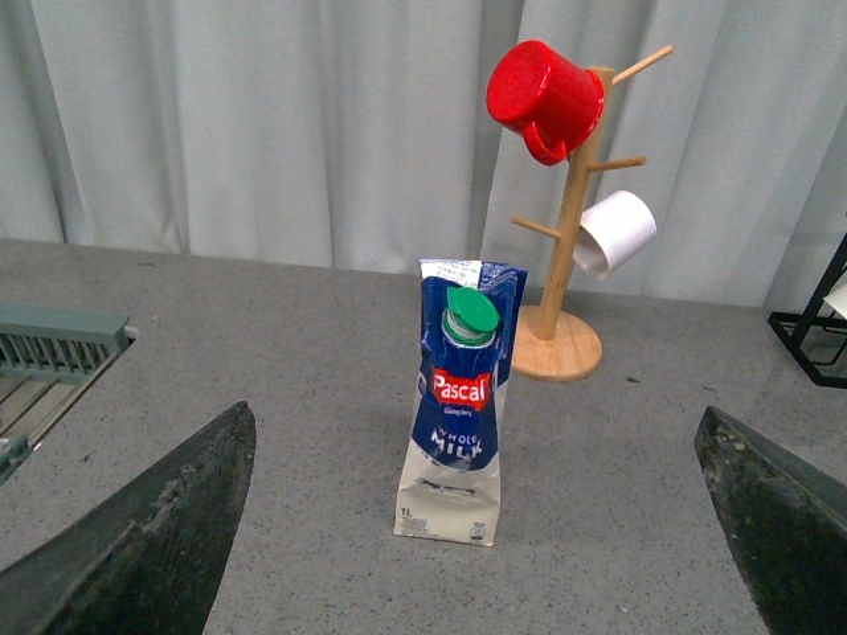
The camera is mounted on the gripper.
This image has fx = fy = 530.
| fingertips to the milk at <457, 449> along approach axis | 15.1 cm. |
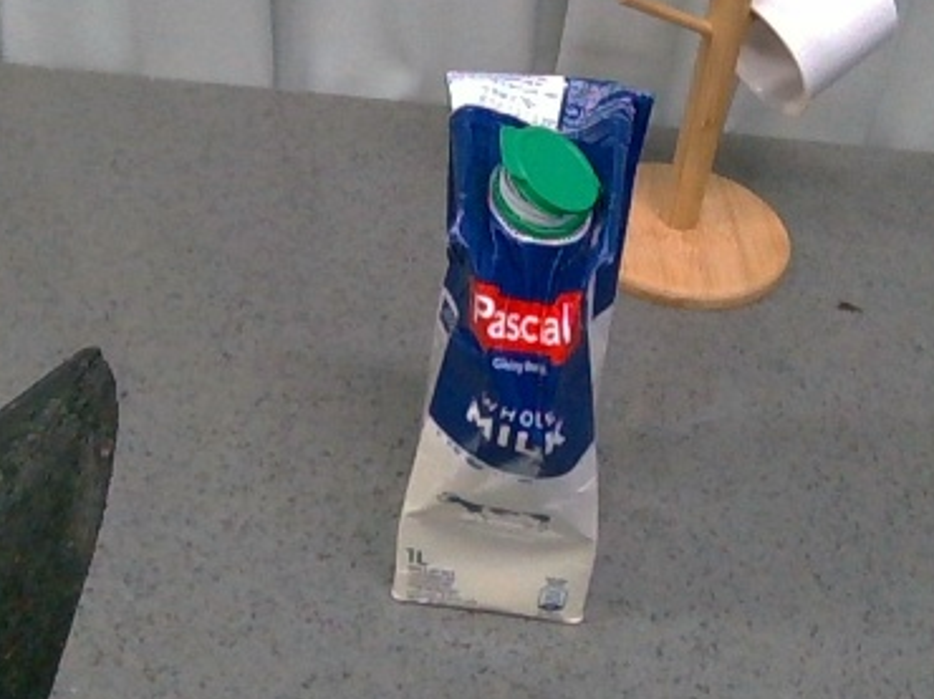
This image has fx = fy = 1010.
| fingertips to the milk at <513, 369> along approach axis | 15.2 cm. |
